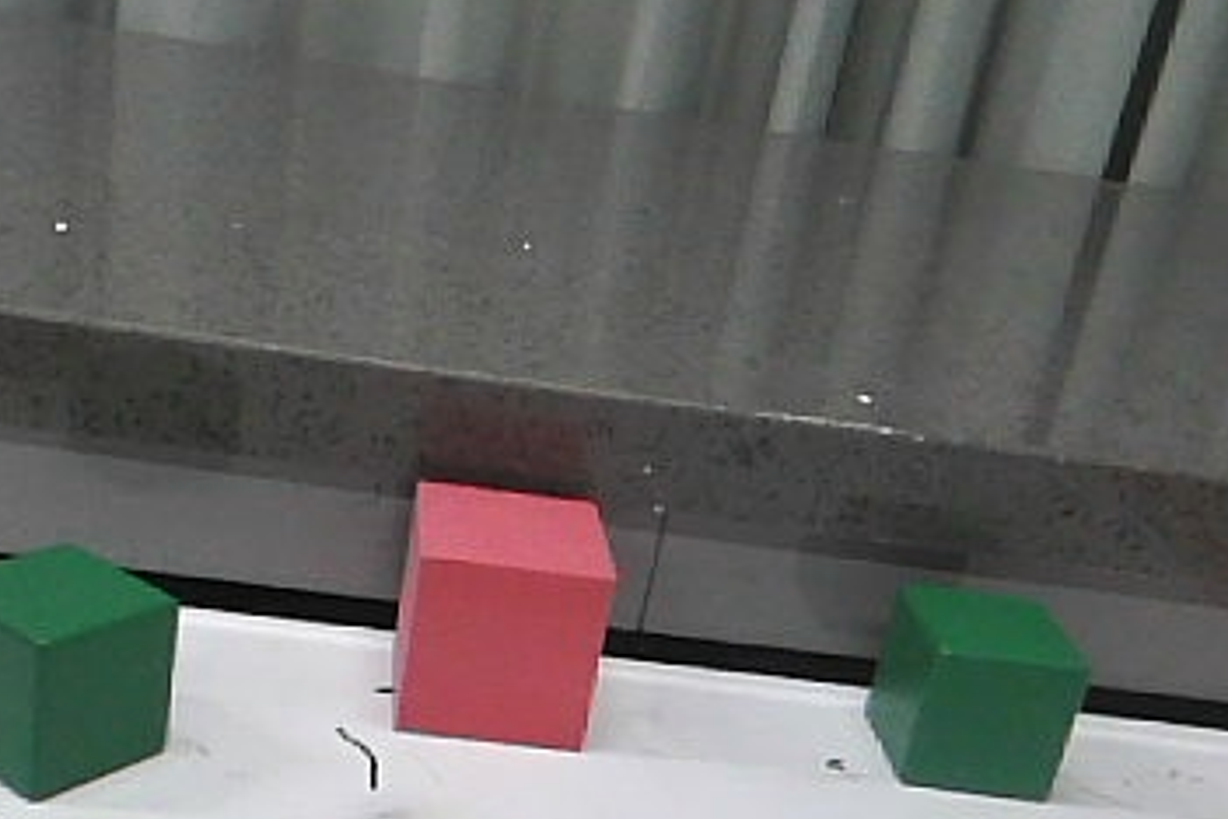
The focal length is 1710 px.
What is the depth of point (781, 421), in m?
0.559
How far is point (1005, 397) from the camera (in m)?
0.622
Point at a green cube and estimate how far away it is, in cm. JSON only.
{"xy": [54, 649], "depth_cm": 44.5}
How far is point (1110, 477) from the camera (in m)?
0.569
